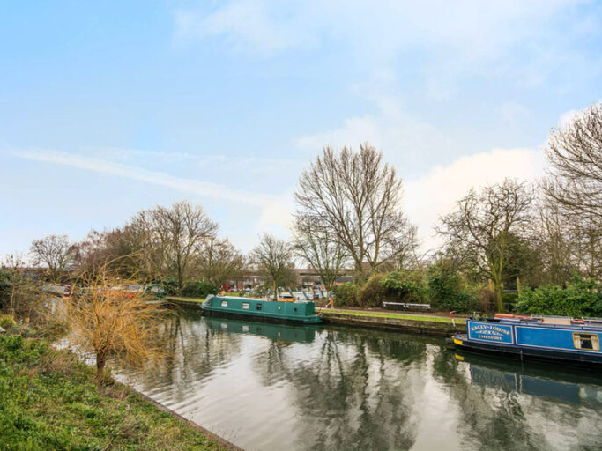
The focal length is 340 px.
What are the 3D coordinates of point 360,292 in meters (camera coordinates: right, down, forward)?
(4.75, 5.36, 27.46)

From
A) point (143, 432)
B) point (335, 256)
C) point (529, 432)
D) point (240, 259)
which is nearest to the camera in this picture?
point (143, 432)

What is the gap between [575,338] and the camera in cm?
1254

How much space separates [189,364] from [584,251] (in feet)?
61.9

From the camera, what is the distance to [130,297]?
8.19 m

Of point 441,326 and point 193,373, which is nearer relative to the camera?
point 193,373

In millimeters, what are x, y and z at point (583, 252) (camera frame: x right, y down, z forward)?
(14257, 1368, 17223)

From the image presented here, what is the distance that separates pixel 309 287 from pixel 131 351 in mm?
60847

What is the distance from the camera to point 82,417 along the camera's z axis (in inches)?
219

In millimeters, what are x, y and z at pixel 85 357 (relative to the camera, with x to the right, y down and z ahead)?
(-5384, 3304, 8583)

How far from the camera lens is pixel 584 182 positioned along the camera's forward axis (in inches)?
658

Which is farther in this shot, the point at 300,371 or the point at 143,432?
the point at 300,371

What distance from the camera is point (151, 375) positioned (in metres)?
11.4

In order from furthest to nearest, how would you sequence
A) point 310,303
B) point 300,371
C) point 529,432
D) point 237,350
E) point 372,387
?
point 310,303
point 237,350
point 300,371
point 372,387
point 529,432

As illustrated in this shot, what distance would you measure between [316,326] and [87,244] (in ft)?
122

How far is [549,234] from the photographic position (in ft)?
84.1

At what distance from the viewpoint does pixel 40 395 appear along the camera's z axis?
5.88 metres

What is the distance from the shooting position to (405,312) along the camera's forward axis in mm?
23764

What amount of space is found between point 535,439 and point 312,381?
605 cm

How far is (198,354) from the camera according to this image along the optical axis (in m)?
15.0

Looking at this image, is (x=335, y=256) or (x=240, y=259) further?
(x=240, y=259)

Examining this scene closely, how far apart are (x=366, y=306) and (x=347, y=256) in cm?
588

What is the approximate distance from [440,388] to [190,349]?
1103cm
